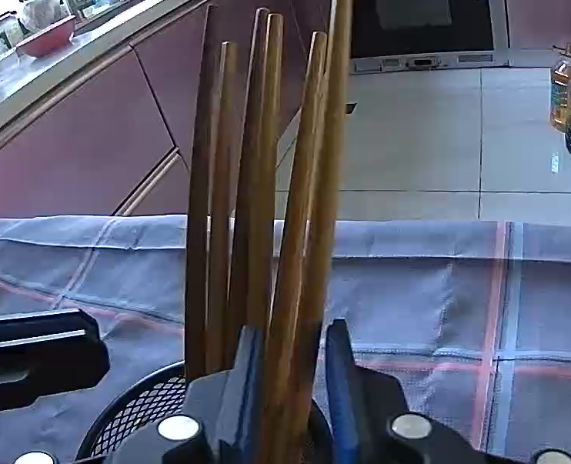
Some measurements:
Q1. How far away does the spot at x=264, y=123 sit from the point where this was shot?
A1. 0.14m

Q2. How far away does the spot at x=408, y=379 sit from the point where this was shot?
A2. 0.23m

Q3. How far away does the spot at x=428, y=67 sit from the point where this was shot?
A3. 2.23m

Q4. How far away does the spot at x=18, y=327 sit from the point where this was shot?
A4. 0.13m

Q5. How far away does the spot at x=65, y=0 sit from the point where this was shot?
A5. 1.41m

Q6. How far away does the spot at x=202, y=206 sit from the point where this was shot?
A6. 0.14m

Q7. Camera-to-spot at x=442, y=161 range?
A7. 1.63m

Q8. How far from the spot at x=18, y=327 is the spot at x=442, y=161?
A8. 1.66m

